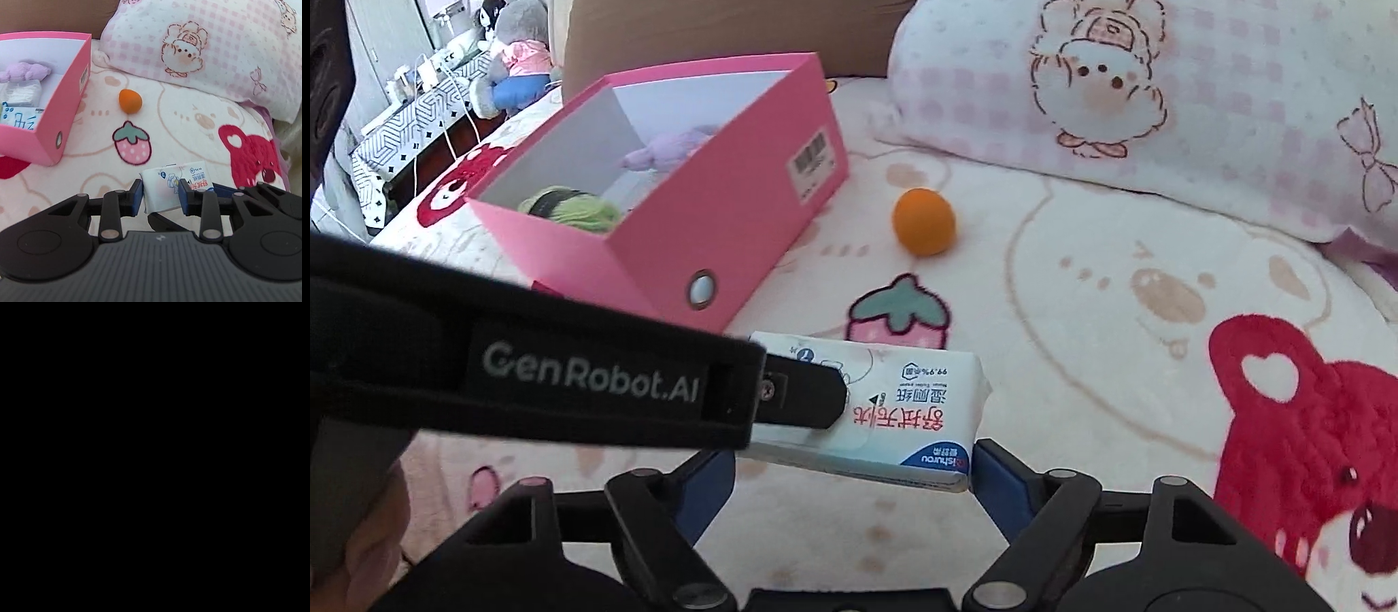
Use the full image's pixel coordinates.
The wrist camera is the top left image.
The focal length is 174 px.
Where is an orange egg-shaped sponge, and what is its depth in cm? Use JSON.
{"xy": [130, 101], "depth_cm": 29.6}
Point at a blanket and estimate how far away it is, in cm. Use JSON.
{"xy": [181, 143], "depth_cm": 31.4}
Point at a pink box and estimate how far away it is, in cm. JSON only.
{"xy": [65, 97], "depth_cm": 20.5}
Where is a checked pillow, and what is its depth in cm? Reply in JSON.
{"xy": [204, 41], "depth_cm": 33.9}
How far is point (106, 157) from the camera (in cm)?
26.2
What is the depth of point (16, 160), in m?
0.207
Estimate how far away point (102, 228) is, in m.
0.065
